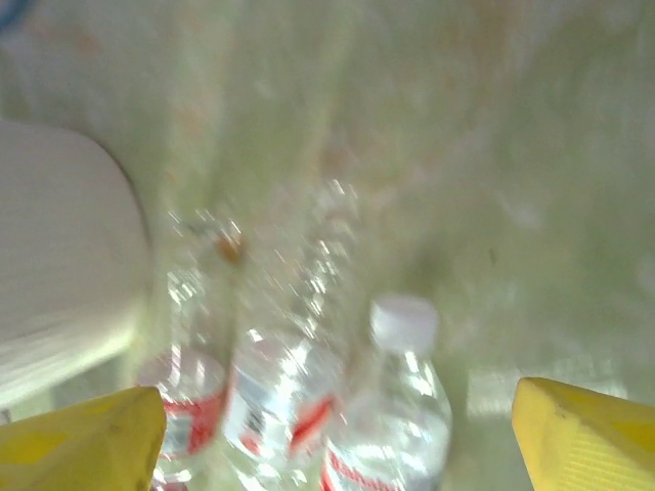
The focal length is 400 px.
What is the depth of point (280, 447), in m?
0.218
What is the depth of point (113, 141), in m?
0.337
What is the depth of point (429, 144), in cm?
21.5
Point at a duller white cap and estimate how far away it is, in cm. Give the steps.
Pixel: (403, 319)
Endpoints: (372, 321), (437, 324)
Apparent size = √((437 − 372)² + (324 − 321)²) = 65 px
Real size ≈ 3.2 cm
Depth = focal length × real size / apparent size = 400 × 3.2 / 65 = 19.7 cm
